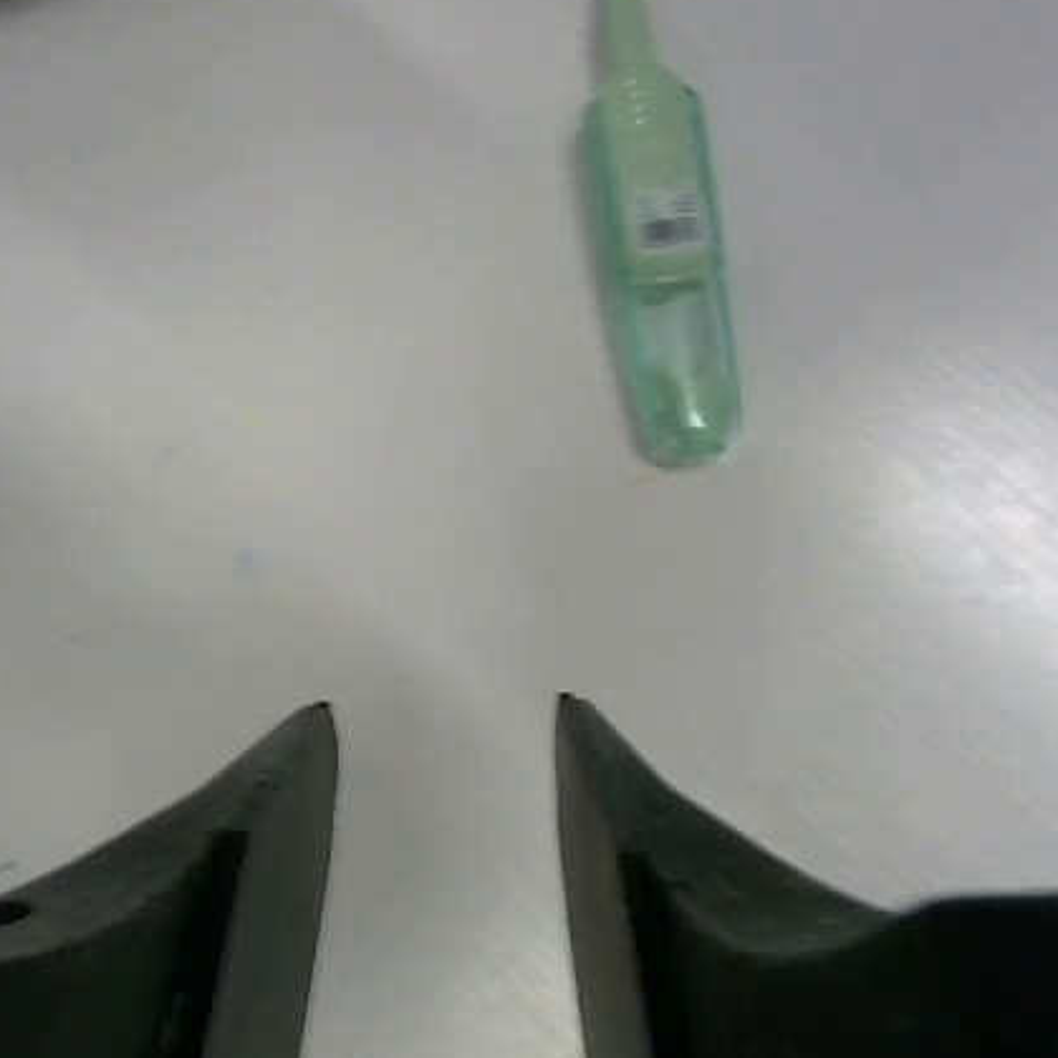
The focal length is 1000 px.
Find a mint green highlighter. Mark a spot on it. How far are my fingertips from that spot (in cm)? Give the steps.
Where the fingertips would meet: pixel (444, 725), depth ~ 14.9 cm
Mint green highlighter: pixel (645, 147), depth ~ 23.0 cm
Ahead = object depth - fingertip depth = 23.0 - 14.9 = 8.1 cm
Right of the fingertips ~ 4.4 cm
Down from the fingertips ~ -12.3 cm
Straight-line distance = sqrt(ahead**2 + right**2 + down**2) = sqrt(8.1**2 + 4.4**2 + (-12.3)**2) = 15.4 cm
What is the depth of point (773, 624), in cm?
22.2
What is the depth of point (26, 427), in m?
0.26
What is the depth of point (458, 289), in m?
0.24
